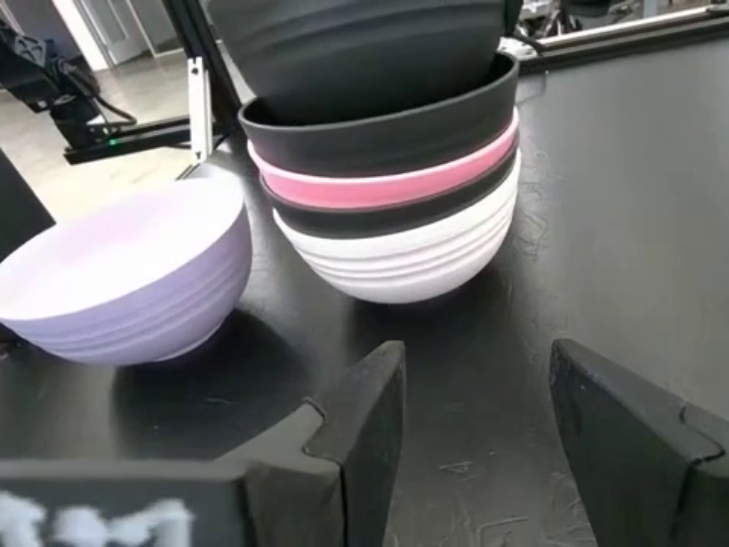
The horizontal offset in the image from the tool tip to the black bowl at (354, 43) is 4.2 cm left.
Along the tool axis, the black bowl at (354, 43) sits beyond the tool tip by 13.2 cm.
